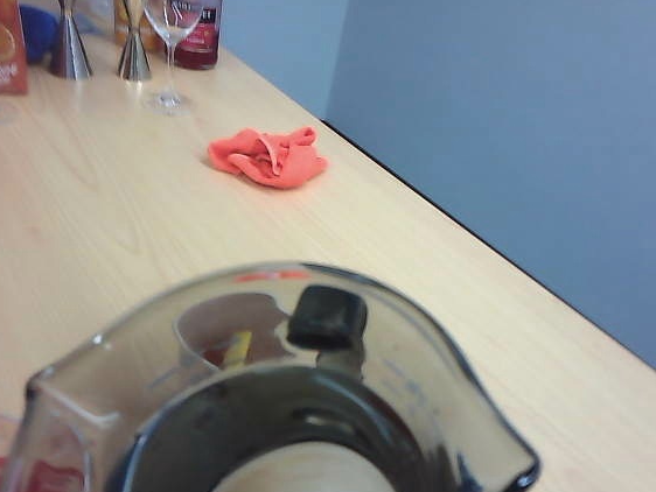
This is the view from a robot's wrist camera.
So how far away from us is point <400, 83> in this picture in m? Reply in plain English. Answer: 2.1m, roughly.
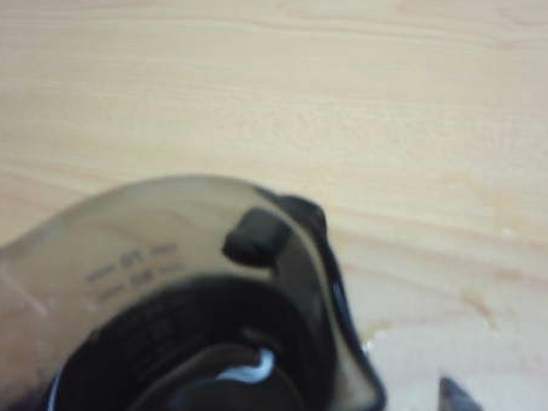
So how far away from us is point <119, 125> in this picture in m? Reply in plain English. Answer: 0.2m, roughly.
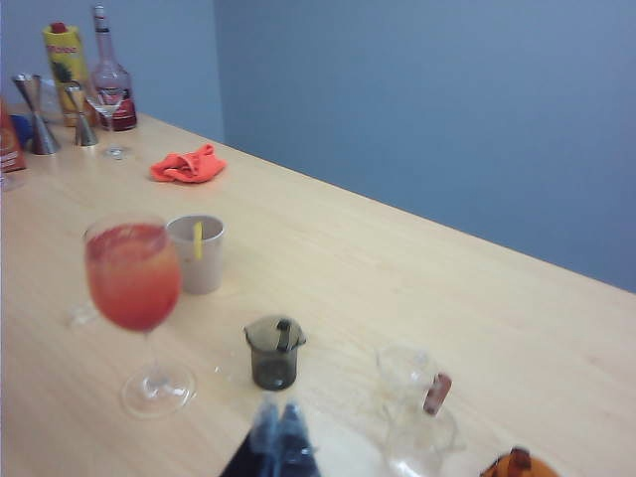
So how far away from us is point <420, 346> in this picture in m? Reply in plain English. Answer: 0.6m, roughly.
